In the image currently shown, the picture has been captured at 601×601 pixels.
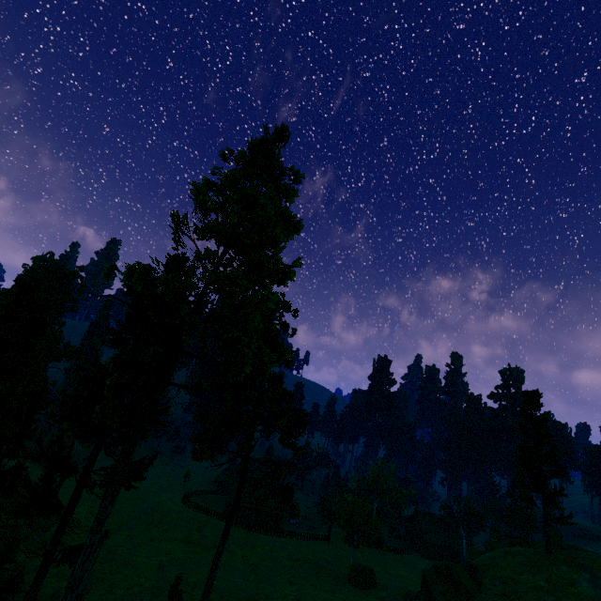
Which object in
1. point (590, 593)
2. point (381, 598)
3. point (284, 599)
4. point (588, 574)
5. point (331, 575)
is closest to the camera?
point (590, 593)

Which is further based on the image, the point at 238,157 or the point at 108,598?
the point at 108,598

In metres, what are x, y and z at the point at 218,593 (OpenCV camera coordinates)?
(-9.37, 33.45, 34.25)

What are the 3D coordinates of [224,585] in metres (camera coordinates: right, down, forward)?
(-9.13, 34.41, 36.28)

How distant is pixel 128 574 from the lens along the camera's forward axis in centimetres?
3453

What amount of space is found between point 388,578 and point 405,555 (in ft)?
67.0

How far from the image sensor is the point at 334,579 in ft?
140

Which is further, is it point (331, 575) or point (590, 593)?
point (331, 575)

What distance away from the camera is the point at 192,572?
37969 mm

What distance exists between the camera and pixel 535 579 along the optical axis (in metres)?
27.3

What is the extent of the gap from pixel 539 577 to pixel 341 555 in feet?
118

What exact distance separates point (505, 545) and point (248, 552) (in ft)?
119

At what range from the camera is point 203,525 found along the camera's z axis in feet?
165

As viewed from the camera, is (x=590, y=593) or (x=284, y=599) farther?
(x=284, y=599)

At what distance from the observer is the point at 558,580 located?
27281mm

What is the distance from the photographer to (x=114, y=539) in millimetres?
41656

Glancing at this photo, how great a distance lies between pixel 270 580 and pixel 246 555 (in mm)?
8010

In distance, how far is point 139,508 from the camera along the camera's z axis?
53.8m

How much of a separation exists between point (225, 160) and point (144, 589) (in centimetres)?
4612

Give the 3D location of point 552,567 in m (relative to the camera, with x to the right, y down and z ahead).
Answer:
(24.07, 25.50, 28.69)

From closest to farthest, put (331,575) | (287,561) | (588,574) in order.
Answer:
(588,574) → (331,575) → (287,561)

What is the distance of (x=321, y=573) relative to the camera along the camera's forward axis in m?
44.7

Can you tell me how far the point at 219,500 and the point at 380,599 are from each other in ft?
152
